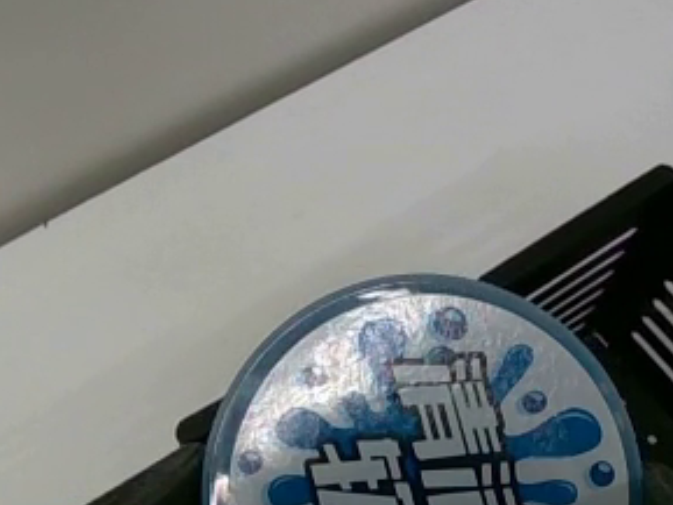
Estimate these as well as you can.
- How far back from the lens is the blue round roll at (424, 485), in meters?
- roughly 0.121 metres
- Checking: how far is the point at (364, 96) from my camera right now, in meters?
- roughly 0.393 metres
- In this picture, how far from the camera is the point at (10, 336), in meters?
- roughly 0.342 metres
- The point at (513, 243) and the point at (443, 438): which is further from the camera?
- the point at (513, 243)
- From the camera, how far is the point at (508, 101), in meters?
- roughly 0.394 metres
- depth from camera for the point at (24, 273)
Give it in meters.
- roughly 0.354 metres
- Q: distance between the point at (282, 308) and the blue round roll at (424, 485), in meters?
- roughly 0.229 metres
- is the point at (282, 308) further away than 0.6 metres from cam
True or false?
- false
